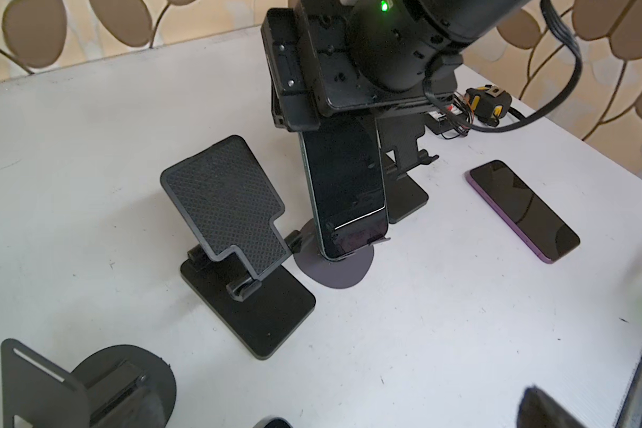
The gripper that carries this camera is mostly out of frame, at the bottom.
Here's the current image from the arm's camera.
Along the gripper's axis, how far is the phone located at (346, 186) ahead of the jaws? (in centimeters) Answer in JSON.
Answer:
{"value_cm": 21.3}
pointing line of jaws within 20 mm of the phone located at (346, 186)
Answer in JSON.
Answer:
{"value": false}
